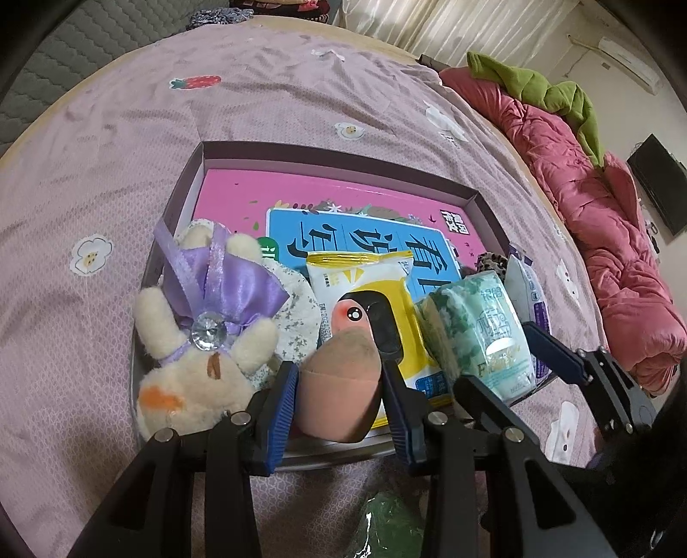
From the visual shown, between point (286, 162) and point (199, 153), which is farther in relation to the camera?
point (286, 162)

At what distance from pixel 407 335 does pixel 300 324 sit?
2.45 inches

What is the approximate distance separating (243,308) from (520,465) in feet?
0.370

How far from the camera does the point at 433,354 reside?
145 millimetres

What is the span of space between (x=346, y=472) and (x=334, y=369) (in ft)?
0.214

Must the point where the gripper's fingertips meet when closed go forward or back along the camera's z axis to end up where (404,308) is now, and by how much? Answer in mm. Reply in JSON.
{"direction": "forward", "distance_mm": 26}

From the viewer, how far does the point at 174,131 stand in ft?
0.616

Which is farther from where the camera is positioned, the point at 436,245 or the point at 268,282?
the point at 436,245

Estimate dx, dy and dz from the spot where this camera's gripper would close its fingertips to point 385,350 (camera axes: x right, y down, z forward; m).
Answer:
(0.025, -0.007, 0.014)

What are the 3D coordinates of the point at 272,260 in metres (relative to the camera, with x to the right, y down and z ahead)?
(-0.042, -0.024, 0.158)

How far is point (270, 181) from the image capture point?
20.3cm

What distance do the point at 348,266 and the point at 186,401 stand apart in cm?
12.2

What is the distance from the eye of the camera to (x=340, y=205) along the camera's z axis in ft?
0.707

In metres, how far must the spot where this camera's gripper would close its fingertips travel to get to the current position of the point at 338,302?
0.041

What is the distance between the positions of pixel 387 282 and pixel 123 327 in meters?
0.168

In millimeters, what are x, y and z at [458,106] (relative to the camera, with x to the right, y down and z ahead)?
(290, -477, 471)

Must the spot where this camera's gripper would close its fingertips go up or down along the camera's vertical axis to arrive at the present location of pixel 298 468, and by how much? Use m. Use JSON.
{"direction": "down", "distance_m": 0.037}

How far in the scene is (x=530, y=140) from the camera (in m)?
0.563

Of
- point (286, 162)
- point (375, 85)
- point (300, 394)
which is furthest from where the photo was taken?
point (375, 85)

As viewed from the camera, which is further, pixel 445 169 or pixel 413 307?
pixel 445 169

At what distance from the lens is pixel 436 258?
8.73 inches

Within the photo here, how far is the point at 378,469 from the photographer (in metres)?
0.127

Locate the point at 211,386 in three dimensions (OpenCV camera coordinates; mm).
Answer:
(-44, 29, 79)

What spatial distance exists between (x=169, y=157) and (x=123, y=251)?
0.346ft

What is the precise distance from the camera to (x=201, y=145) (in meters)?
0.166

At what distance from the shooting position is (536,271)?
0.939 feet

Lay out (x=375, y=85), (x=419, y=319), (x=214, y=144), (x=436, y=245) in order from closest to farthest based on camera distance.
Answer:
1. (x=419, y=319)
2. (x=214, y=144)
3. (x=436, y=245)
4. (x=375, y=85)
